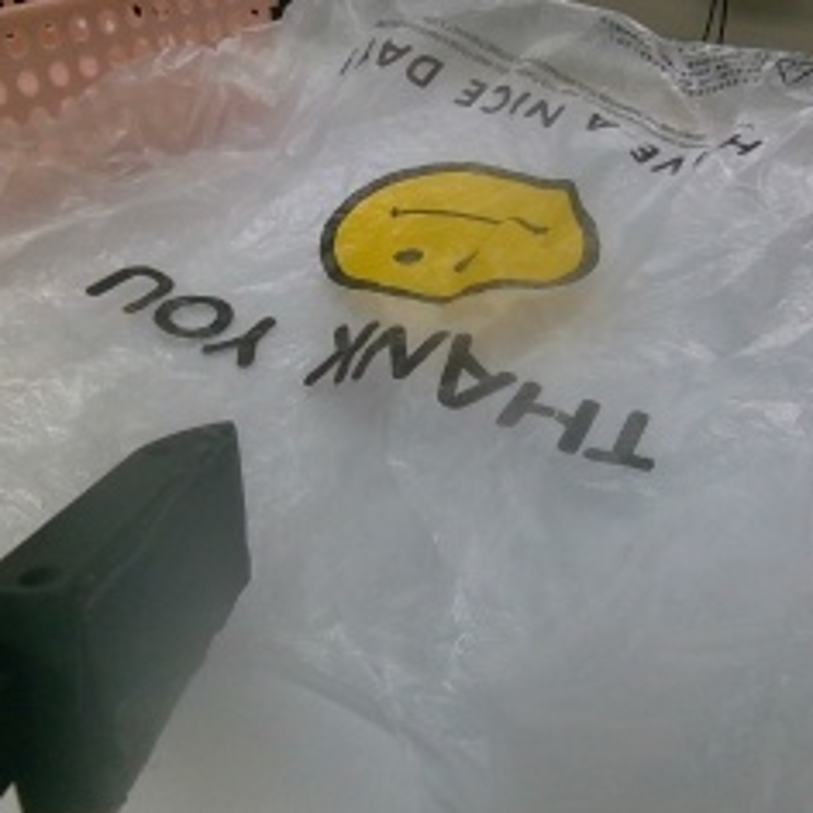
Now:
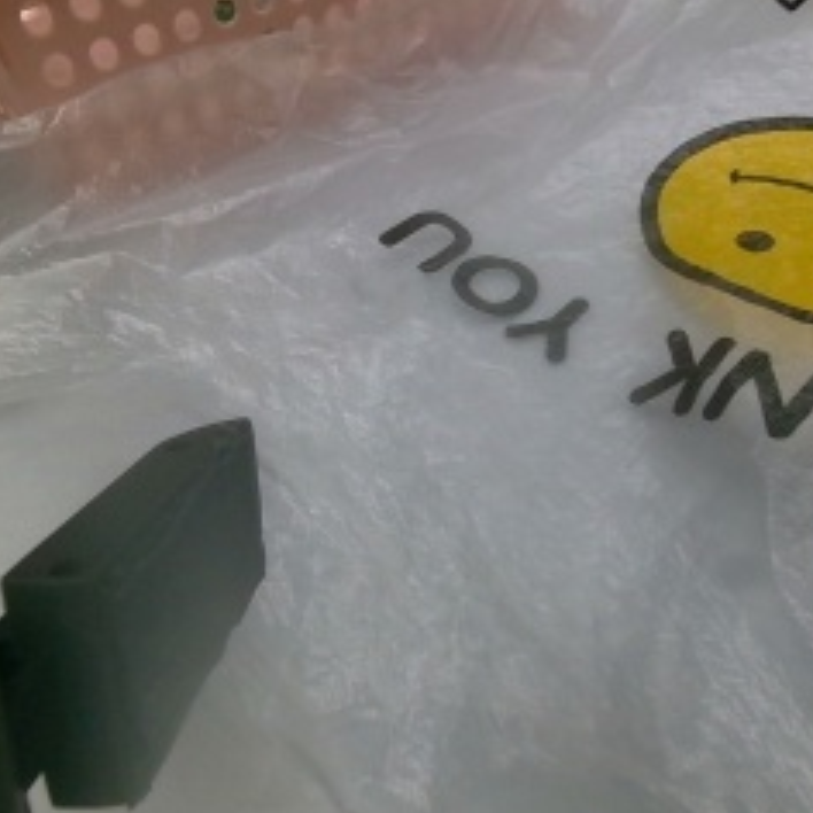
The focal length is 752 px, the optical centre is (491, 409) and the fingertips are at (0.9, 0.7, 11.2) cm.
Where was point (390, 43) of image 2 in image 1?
[96, 136]
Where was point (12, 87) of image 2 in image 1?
out of view
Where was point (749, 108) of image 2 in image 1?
[402, 161]
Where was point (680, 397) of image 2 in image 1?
[338, 371]
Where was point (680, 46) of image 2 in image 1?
[342, 120]
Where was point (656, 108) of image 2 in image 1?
[329, 169]
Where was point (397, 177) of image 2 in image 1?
[101, 240]
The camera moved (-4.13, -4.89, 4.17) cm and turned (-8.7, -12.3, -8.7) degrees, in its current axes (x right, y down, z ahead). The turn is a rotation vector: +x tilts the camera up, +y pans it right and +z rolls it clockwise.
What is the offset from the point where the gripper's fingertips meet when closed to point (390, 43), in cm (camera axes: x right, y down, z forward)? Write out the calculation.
Match in image 1: (96, 136)
Lens distortion: small
With the camera's turn undone = (96, 136) rotated by (8.7, 12.3, 8.7) degrees = (315, -19)
Parallax in x = 315 - 390 = -75 px
Pixels from centre = 315 - 491 = -176 px
Depth = (focal length * move right - pixels from centre * move ahead) / parallax = (752 * (-4.13) - (-176) * 4.17) / (-75) = (-3105.76 - (-733.92)) / (-75) = -2371.84 / (-75) = 31.6 cm
Right of the camera ≈ -4.3 cm
Down from the camera ≈ -15.6 cm
Offset = (right, down, depth) - fingertips = (-4.3, -15.6, 31.6) - (0.9, 0.7, 11.2) = (-5.2, -16.3, 20.4) cm
Between the fingers? no
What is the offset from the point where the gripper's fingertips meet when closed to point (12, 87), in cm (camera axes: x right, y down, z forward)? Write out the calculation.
Match in image 1: out of view, so can't triangulate
Depth ≈ 22.7 cm
Right of the camera ≈ -14.7 cm
Down from the camera ≈ -9.8 cm
Offset = (right, down, depth) - fingertips = (-14.7, -9.8, 22.7) - (0.9, 0.7, 11.2) = (-15.6, -10.5, 11.5) cm
Between the fingers? no
